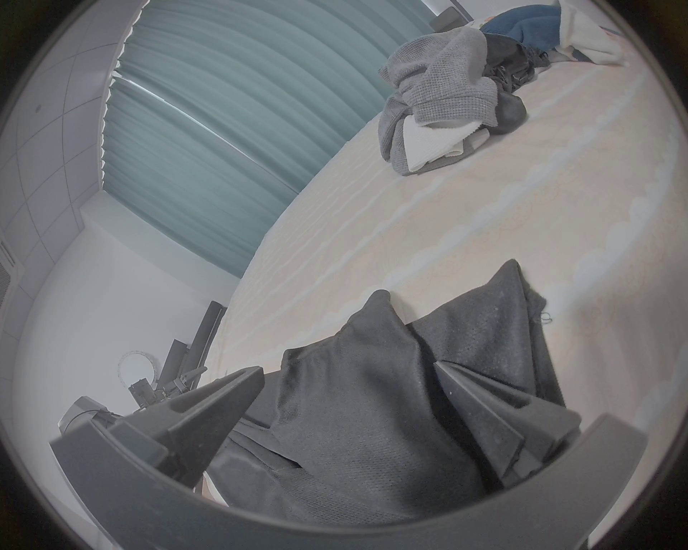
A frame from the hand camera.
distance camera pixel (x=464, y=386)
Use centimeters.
Its depth is about 5.8 cm.
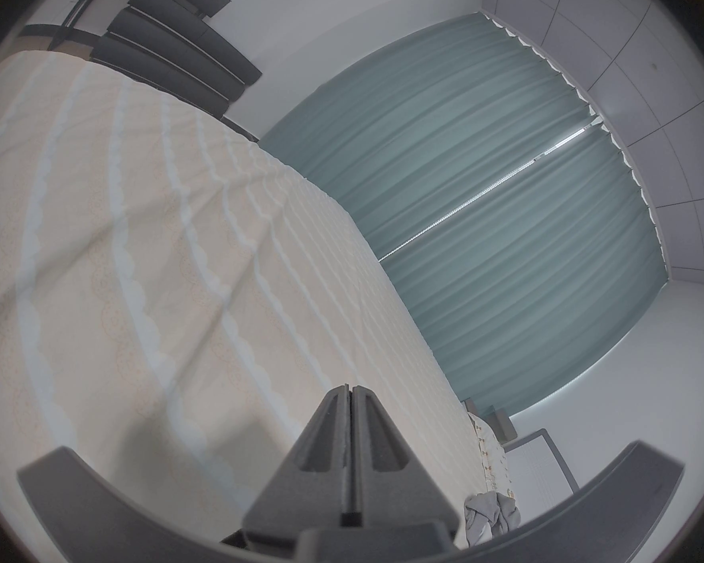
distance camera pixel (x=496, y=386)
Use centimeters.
Its depth is about 131.5 cm.
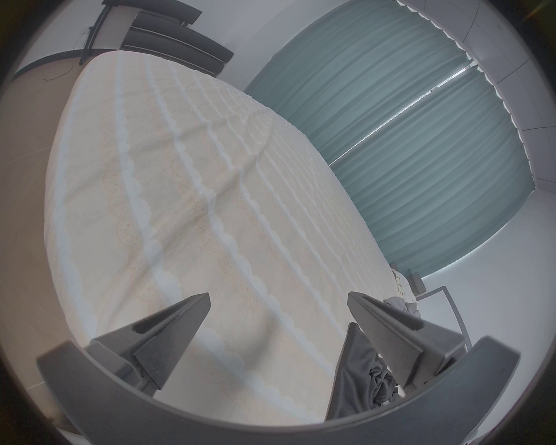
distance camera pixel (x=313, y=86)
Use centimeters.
Its depth is about 126.8 cm.
